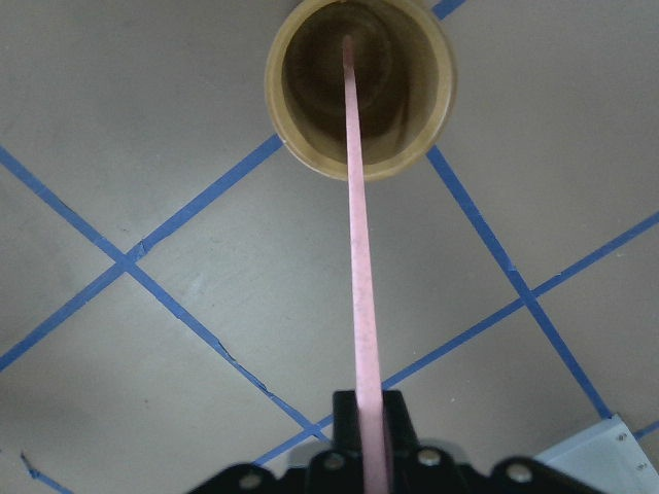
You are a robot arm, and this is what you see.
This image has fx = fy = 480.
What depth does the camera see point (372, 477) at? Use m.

0.126 m, roughly.

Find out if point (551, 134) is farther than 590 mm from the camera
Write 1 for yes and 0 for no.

0

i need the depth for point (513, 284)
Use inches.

Around 16.1 in.

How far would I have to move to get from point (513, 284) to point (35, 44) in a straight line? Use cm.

It's about 39.5 cm.

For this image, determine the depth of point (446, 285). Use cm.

It's 40.5 cm away.

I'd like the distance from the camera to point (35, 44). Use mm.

I'd say 300 mm.

